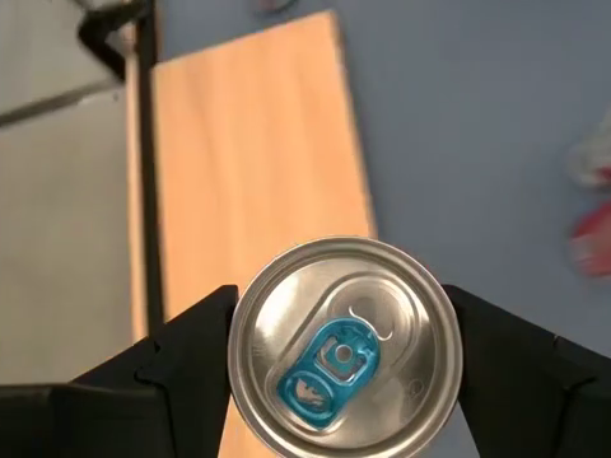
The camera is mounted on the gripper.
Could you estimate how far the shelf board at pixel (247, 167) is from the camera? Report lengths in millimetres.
~374 millimetres

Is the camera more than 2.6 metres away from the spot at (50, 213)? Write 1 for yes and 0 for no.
0

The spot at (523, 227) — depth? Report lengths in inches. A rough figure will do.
~14 inches

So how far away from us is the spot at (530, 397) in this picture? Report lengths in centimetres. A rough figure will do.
~7 centimetres

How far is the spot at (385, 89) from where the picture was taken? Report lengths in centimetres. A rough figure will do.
~41 centimetres

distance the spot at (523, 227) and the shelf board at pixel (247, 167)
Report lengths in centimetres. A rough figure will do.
~25 centimetres

